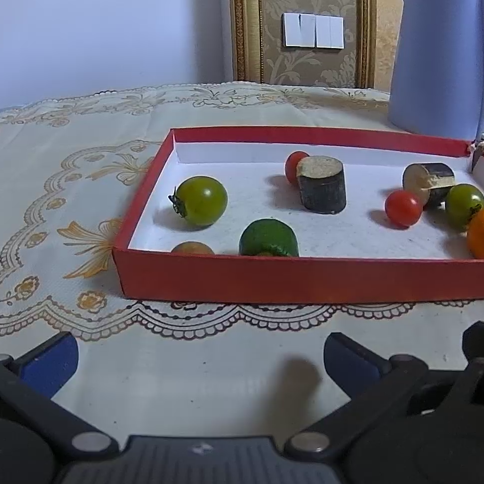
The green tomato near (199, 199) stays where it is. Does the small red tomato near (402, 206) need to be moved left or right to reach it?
left

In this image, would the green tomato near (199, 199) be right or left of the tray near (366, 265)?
left

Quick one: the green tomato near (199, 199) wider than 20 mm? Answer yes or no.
Yes

